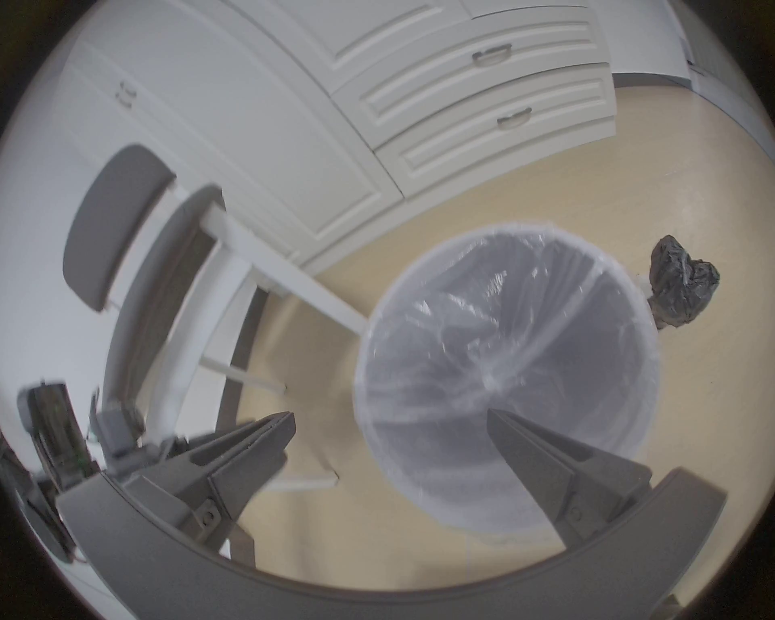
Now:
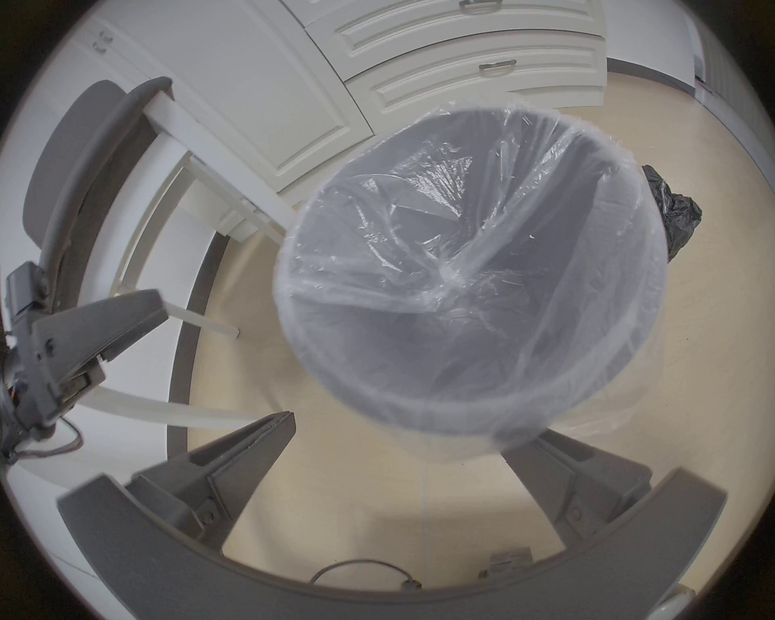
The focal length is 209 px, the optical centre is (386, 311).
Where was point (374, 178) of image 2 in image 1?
[425, 299]
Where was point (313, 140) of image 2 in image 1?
[347, 207]
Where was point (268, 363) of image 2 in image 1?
[316, 422]
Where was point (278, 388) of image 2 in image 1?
[327, 447]
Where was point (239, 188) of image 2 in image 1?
[299, 297]
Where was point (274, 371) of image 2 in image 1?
[323, 431]
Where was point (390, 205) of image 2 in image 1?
[440, 324]
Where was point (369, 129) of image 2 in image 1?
[400, 193]
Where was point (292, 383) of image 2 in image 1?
[342, 444]
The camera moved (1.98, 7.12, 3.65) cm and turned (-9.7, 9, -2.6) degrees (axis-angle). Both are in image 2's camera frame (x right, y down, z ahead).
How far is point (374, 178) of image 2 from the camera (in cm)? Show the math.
In image 1: (425, 299)
Lens distortion: too large to triangulate
Estimated depth ≈ 16.0 cm
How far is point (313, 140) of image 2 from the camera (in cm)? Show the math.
In image 1: (347, 207)
Lens distortion: too large to triangulate
Estimated depth ≈ 50.6 cm
